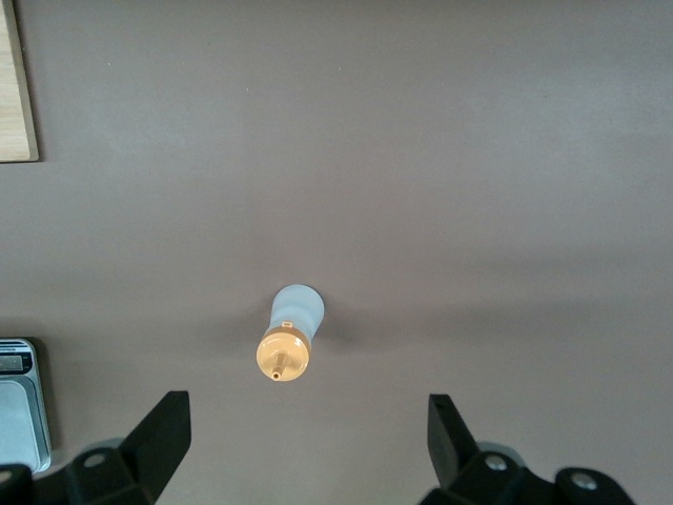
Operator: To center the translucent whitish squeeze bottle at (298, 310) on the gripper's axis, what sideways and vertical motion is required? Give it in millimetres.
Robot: Left 34 mm, then down 42 mm
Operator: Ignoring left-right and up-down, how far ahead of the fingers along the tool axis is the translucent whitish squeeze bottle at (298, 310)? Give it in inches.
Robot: 12.0 in
